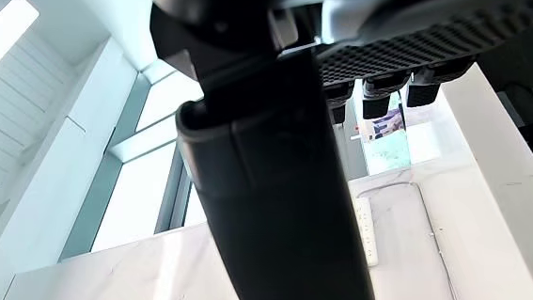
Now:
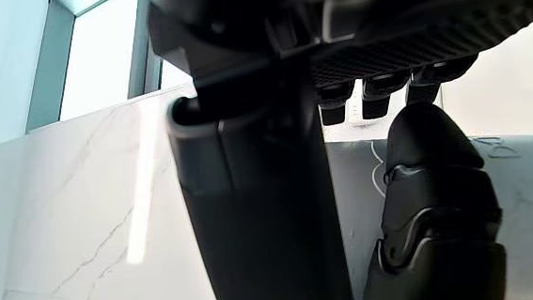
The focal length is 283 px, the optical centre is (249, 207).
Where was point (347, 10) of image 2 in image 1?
on the gripper
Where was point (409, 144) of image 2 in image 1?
moved
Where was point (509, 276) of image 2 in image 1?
out of view
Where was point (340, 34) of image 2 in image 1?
on the gripper
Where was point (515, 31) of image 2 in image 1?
on the gripper
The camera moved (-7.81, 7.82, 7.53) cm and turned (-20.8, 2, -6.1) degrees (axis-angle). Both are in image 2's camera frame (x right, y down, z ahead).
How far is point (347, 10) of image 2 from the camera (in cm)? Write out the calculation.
Same point in image 1: it moves with the camera, so can't triangulate
Depth ≈ 4.8 cm
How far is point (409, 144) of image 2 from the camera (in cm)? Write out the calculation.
Same point in image 1: it moved, so can't triangulate
Depth ≈ 8.2 cm
